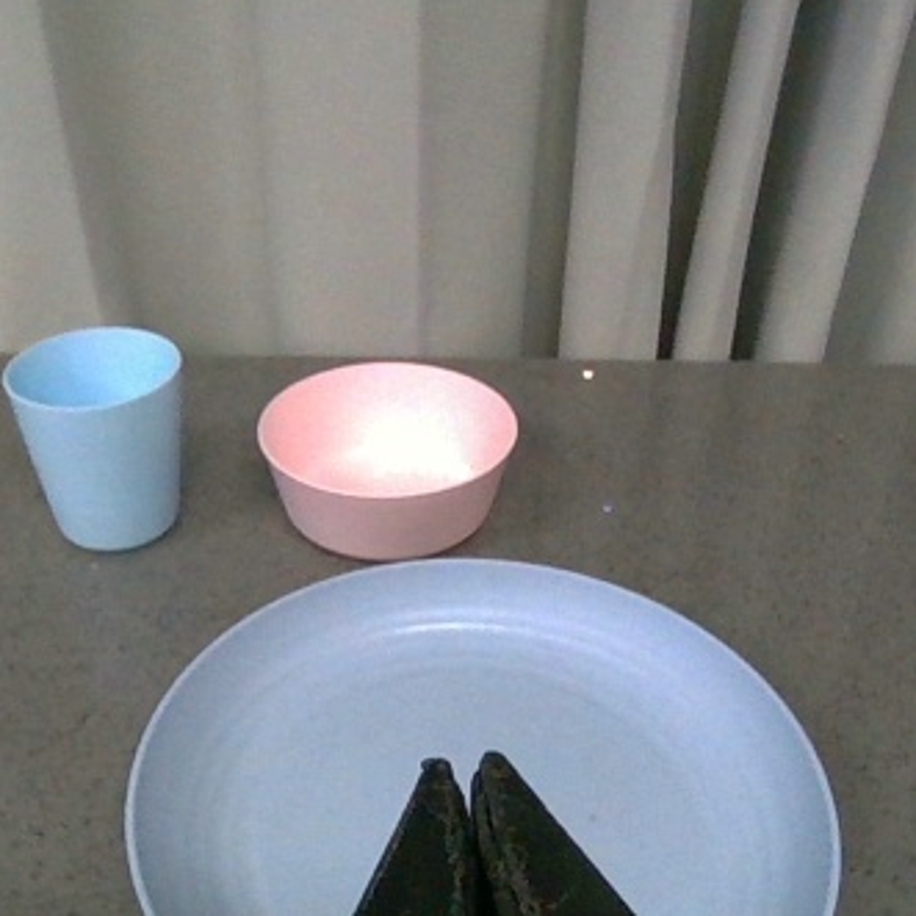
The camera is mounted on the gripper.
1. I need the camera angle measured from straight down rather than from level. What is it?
~59°
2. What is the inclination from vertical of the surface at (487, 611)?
~43°
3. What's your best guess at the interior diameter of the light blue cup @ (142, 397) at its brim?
~0.071 m
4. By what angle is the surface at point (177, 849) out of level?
~37°
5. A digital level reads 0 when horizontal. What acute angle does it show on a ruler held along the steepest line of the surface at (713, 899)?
~11°
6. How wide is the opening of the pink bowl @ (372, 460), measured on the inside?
~0.112 m
